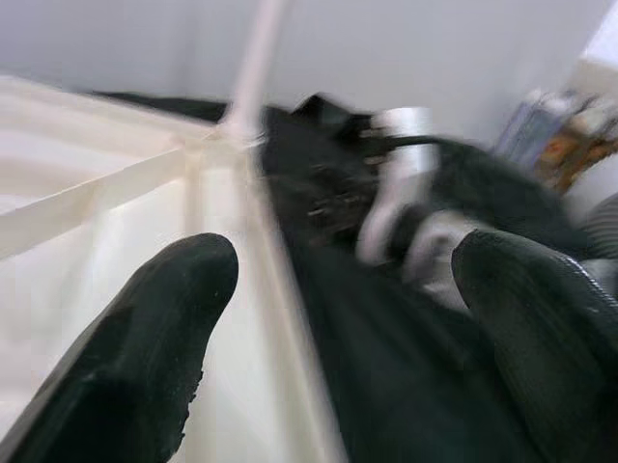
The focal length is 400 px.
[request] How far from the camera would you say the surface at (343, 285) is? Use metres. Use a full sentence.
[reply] The range from the camera to the surface at (343, 285) is 0.304 m.
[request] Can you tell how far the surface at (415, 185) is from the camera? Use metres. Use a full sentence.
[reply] The distance between the lens and the surface at (415, 185) is 0.292 m.
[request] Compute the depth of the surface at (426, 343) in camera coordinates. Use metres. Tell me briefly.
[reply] The surface at (426, 343) is at a depth of 0.282 m.
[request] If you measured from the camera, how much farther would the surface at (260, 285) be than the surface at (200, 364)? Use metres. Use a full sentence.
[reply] From the camera, the surface at (260, 285) is more distant than the surface at (200, 364) by 0.155 m.
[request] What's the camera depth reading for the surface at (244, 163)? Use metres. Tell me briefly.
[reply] The depth of the surface at (244, 163) is 0.367 m.
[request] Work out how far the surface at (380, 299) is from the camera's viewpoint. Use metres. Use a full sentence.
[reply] Measured from the camera, the surface at (380, 299) is 0.304 m away.
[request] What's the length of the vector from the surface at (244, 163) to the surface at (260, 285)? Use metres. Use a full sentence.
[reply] Between the surface at (244, 163) and the surface at (260, 285), the distance is 0.167 m.
